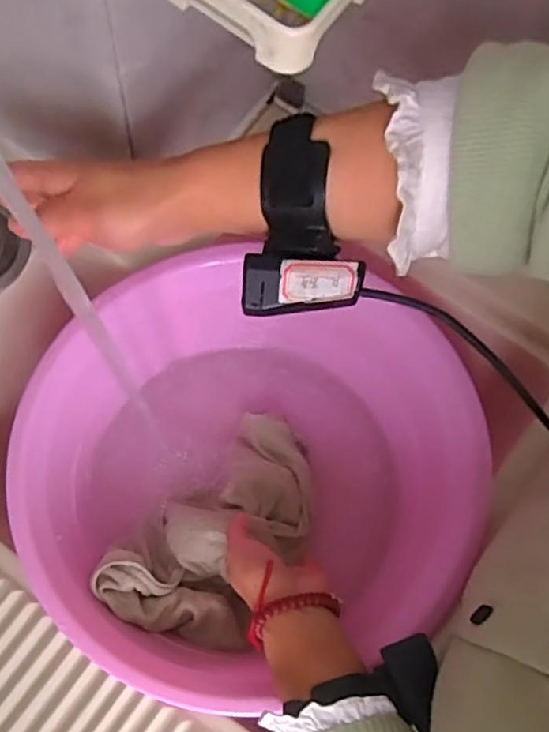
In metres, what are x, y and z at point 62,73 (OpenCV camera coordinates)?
(-0.133, -0.159, 0.416)

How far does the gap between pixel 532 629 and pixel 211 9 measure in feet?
1.107

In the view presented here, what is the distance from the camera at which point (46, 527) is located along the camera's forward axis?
0.421 metres

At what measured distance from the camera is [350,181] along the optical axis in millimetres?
356

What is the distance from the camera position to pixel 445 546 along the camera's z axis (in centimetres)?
46.0

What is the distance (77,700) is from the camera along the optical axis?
1.230 feet

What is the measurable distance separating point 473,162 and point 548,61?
0.157 ft

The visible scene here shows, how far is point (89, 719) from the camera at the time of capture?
0.368m

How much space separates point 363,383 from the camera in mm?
548

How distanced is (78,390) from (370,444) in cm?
25.8

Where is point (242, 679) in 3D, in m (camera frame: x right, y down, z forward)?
(-0.023, 0.236, 0.389)

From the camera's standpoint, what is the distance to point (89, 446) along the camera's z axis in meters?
0.506

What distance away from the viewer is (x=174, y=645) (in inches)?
16.85

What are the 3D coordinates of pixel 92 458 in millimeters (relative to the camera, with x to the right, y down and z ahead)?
(-163, 91, 507)

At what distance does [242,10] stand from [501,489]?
345 mm

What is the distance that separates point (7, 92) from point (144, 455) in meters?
0.278

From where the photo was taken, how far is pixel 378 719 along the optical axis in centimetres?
30.7

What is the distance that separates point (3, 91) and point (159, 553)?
35.7 cm
